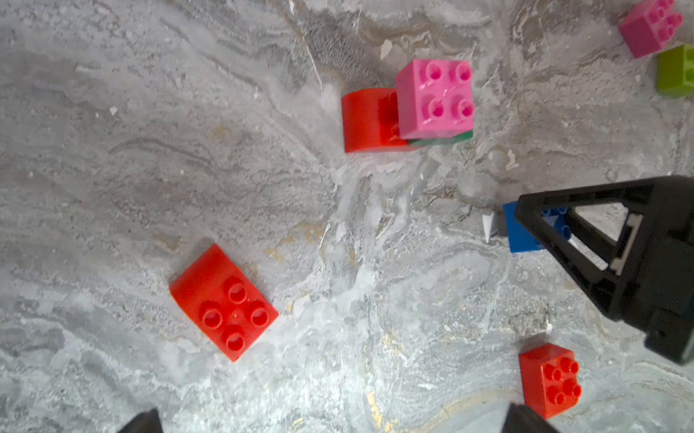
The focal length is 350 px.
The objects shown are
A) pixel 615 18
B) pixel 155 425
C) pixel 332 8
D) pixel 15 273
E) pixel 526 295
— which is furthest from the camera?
pixel 615 18

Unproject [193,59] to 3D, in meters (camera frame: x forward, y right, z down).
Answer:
(0.184, -0.081, -0.077)

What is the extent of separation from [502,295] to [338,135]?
0.16 m

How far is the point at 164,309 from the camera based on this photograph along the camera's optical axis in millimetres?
177

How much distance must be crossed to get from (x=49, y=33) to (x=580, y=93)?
0.34 metres

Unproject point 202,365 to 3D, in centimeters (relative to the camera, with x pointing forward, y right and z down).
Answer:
(18.2, -7.6, 7.3)

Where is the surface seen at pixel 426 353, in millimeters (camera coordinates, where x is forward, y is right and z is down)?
(232, 51, 84)

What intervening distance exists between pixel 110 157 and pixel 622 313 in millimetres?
254

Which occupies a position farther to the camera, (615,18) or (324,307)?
(615,18)

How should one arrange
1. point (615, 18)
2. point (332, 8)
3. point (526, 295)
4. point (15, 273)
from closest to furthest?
point (15, 273)
point (332, 8)
point (526, 295)
point (615, 18)

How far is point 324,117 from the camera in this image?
209mm

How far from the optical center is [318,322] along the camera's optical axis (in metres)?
0.21

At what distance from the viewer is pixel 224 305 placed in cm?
17.0

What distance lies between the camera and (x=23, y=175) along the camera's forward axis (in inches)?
6.17

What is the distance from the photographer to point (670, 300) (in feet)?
0.49

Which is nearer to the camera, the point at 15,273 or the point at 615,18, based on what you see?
the point at 15,273

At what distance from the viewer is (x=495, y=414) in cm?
25.2

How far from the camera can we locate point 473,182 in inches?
9.75

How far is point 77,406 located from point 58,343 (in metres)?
0.03

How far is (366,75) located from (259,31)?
0.07 m

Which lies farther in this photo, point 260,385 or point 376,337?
point 376,337

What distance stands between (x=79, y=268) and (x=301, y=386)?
0.13 m

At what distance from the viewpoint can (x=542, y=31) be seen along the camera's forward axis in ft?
0.89
